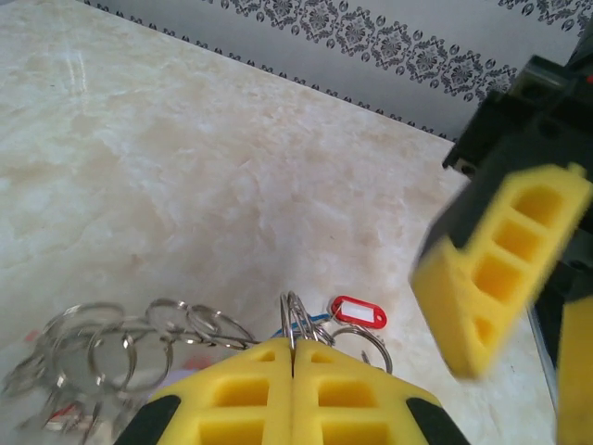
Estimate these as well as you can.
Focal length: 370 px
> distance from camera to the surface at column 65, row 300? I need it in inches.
roughly 9.8 in
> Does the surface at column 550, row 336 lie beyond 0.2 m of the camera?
yes
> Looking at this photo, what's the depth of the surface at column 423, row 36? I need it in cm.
roughly 54.1 cm
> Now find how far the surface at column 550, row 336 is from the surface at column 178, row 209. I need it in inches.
roughly 14.5 in
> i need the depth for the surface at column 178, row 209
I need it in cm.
roughly 32.9 cm
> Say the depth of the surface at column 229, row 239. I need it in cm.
roughly 32.2 cm
